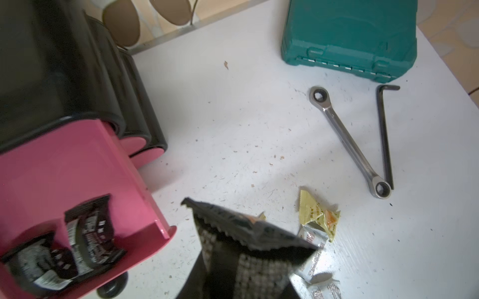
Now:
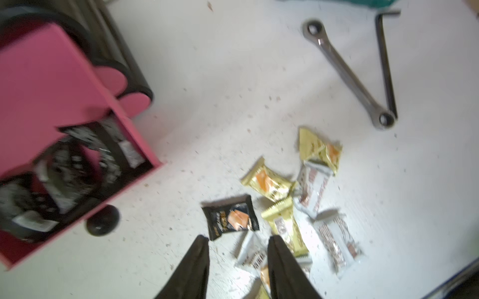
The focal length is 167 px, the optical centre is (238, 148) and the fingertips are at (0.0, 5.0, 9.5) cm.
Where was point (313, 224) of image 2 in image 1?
[308, 288]
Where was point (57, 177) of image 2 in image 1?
[82, 244]
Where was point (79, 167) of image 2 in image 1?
[101, 231]
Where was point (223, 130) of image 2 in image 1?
[228, 182]
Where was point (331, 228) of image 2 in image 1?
[324, 295]
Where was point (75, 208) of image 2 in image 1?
[91, 272]
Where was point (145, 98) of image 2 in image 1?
[160, 150]
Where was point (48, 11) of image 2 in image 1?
[94, 112]
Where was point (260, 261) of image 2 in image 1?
out of view
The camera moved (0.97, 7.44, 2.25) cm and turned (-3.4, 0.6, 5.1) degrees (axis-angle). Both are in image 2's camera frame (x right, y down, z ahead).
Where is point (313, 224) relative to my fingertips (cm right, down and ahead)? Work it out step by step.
Match in image 1: (308, 288)
Lens distortion: small, but non-square pixels can throw off triangulation
Depth ≈ 26.9 cm
Right of the camera ≈ 12.1 cm
Down from the camera ≈ 11.4 cm
Offset = (right, down, depth) - fingertips = (12.1, 11.4, 26.9) - (0.0, 5.0, 9.5) = (12.1, 6.4, 17.4) cm
Is that point where the fingertips would close? no
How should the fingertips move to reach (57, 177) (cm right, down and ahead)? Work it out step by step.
Match in image 1: (82, 244)
Lens distortion: small
Without the rotation = (82, 244) rotated by (3.4, -0.6, -5.1) degrees = (93, 245)
Parallax in y = 245 - 177 = 68 px
Pixels from centre = 245 - 148 = 97 px
Depth = (focal length * move down - pixels from centre * move ahead) / parallax = (167 * 7.44 - 97 * 2.25) / 68 = (1242.48 - 218.25) / 68 = 1024.23 / 68 = 15.1 cm
Right of the camera ≈ -16.5 cm
Down from the camera ≈ 2.4 cm
Offset = (right, down, depth) - fingertips = (-16.5, 2.4, 15.1) - (0.0, 5.0, 9.5) = (-16.5, -2.6, 5.6) cm
Is that point where the fingertips would close? no
